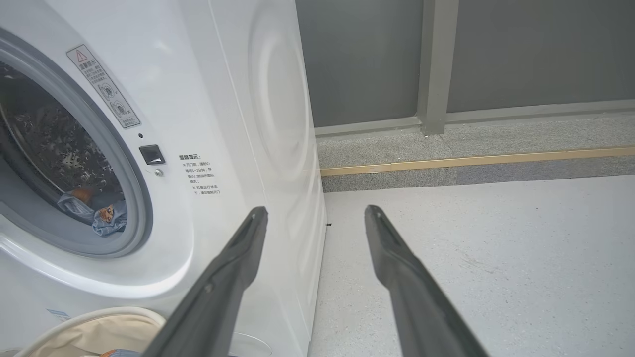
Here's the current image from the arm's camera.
camera-nearest of the grey wall at (521, 50) and the spot at (111, 158) ... The spot at (111, 158).
depth to the spot at (69, 58) ... 0.226 m.
sensor-to-spot at (464, 258) distance ... 0.670 m.
lens-to-spot at (574, 146) distance ... 0.852 m.
camera-to-spot at (410, 284) distance ... 0.070 m.
further back: the spot at (90, 342) or the spot at (207, 126) ... The spot at (90, 342).
